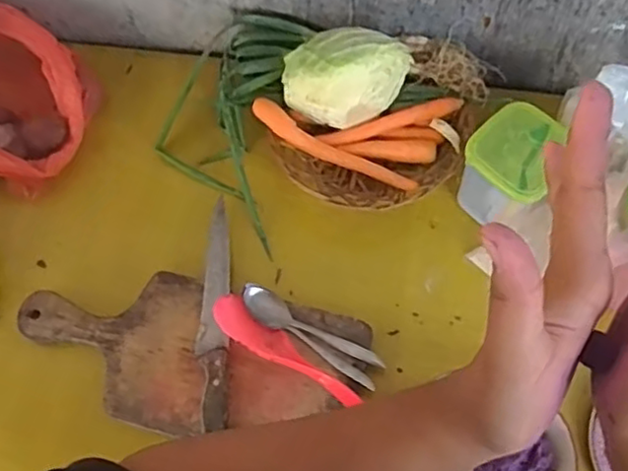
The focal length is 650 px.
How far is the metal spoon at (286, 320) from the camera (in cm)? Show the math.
Edge pixels: (242, 290), (383, 369)
Physical size parallel to the image plane ≈ 17.1 cm
Apparent size = √((383 - 242)² + (369 - 290)²) = 162 px
Distance = focal length × physical size / apparent size = 650 × 17.1 / 162 = 68.6 cm
